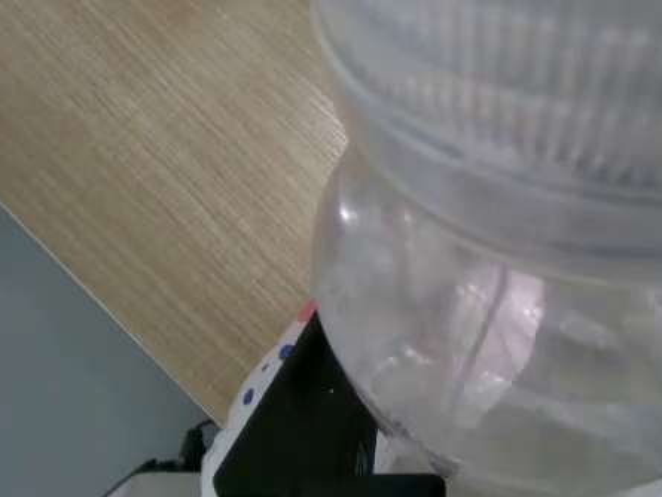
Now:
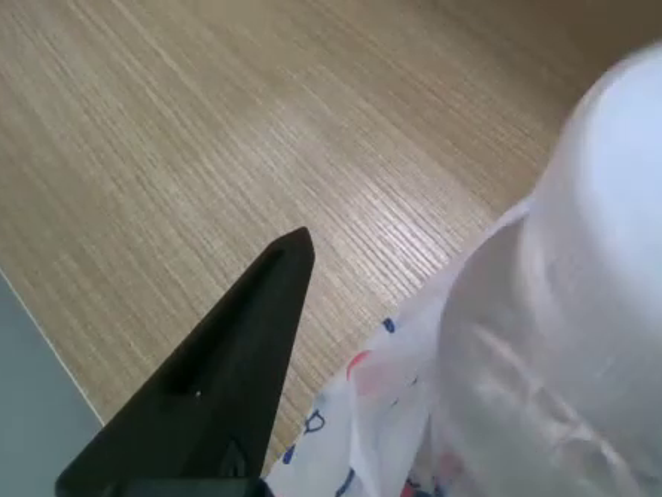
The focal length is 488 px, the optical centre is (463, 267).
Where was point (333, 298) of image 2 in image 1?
[293, 199]
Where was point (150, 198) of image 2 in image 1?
[112, 115]
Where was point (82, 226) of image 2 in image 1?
[52, 145]
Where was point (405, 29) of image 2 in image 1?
out of view
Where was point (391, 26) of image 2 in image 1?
out of view
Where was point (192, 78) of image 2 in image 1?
out of view
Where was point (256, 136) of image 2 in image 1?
[202, 47]
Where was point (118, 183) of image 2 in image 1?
[77, 101]
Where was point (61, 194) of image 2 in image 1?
[24, 114]
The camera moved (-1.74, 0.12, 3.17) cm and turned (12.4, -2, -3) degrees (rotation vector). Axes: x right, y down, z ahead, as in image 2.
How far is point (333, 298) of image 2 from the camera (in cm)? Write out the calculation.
In image 1: (293, 199)
Lens distortion: small
Without the rotation = (293, 199) rotated by (-12.4, 2, 3) degrees = (314, 297)
Disparity in x = 314 − 333 = -19 px
Pixels from centre = 314 − 463 = -149 px
Depth = (focal length × move right − pixels from centre × move ahead) ÷ disparity = (488 × (-1.74) − (-149) × 3.17) ÷ (-19) = (-849.12 − (-472.33)) ÷ (-19) = -376.79 ÷ (-19) = 19.8 cm
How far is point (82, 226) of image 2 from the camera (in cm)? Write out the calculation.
In image 1: (52, 145)
Lens distortion: small
Without the rotation = (52, 145) rotated by (-12.4, 2, 3) degrees = (97, 235)
Disparity in x = 97 − 82 = 15 px
Pixels from centre = 97 − 463 = -366 px
Depth = (focal length × move right − pixels from centre × move ahead) ÷ disparity = (488 × (-1.74) − (-366) × 3.17) ÷ 15 = (-849.12 − (-1160.22)) ÷ 15 = 311.1 ÷ 15 = 20.7 cm
